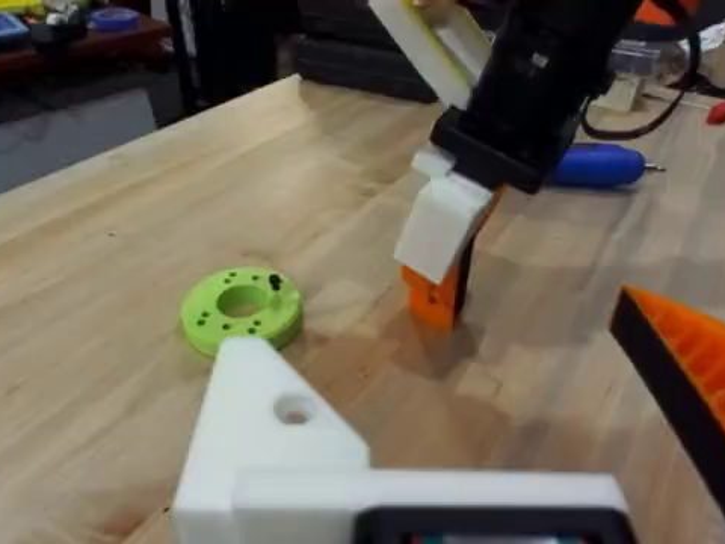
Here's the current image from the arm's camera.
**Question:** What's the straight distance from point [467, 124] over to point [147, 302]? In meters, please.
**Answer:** approximately 0.292 m

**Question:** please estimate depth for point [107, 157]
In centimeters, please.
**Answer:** approximately 64.6 cm

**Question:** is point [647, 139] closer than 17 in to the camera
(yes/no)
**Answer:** no

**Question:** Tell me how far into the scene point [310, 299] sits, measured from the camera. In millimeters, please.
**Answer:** approximately 448 mm

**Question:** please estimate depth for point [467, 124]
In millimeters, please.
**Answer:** approximately 293 mm

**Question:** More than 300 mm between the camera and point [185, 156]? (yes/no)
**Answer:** yes

